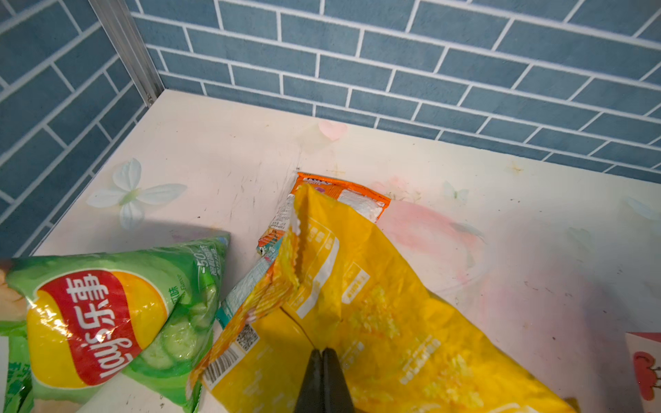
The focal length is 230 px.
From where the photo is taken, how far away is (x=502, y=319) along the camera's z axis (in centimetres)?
28.3

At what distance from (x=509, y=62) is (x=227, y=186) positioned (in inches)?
17.61

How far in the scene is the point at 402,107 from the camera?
42.1cm

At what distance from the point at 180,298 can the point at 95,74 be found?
40.0 cm

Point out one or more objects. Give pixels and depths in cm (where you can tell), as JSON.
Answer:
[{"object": "orange-white packet", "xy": [344, 194]}, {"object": "teal-white packet", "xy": [247, 282], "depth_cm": 23.8}, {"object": "yellow packet", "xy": [362, 286]}]

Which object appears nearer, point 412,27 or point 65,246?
point 65,246

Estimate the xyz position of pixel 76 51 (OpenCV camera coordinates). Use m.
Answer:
(-0.344, -0.231, 0.327)

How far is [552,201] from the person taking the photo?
1.274 ft

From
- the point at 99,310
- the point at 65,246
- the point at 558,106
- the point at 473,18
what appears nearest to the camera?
the point at 99,310

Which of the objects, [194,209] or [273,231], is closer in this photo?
[273,231]

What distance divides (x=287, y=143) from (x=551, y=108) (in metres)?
0.440

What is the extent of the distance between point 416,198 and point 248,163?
268 mm

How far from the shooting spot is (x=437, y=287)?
29.4 cm

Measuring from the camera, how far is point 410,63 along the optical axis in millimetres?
361

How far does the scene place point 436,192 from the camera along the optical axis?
0.372 metres

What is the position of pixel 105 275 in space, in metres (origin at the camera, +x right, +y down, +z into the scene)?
(-0.154, 0.032, 0.165)

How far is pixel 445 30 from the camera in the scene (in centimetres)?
32.2

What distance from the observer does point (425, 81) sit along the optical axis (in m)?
0.379
